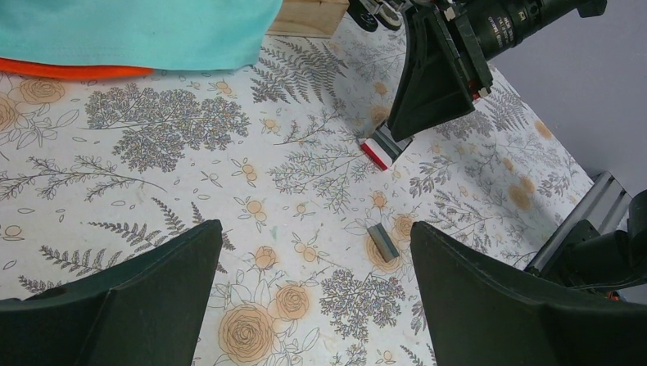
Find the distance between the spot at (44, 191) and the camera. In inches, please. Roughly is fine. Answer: Roughly 9 inches from the viewpoint.
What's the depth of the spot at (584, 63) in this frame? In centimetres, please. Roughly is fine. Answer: Roughly 62 centimetres from the viewpoint.
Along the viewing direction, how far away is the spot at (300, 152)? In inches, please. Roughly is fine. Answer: It's about 14 inches away.
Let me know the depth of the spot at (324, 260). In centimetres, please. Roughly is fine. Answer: Depth: 30 centimetres.
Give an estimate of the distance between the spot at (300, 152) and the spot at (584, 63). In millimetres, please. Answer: Around 587 millimetres, point to point.
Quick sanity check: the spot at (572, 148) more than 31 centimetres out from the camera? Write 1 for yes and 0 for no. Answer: 1
